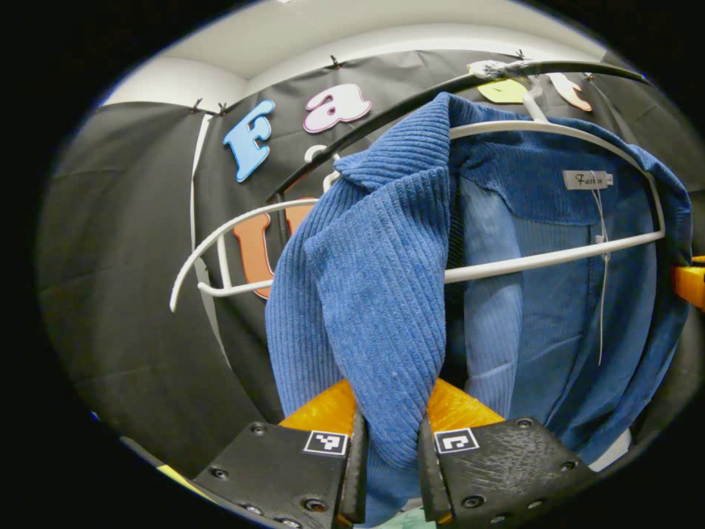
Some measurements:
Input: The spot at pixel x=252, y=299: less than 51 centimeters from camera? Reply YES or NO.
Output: NO
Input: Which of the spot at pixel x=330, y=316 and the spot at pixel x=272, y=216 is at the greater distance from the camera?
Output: the spot at pixel x=272, y=216
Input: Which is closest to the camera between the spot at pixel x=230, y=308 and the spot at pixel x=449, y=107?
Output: the spot at pixel x=449, y=107
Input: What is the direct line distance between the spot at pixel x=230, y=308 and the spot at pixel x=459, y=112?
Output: approximately 82.0 centimeters
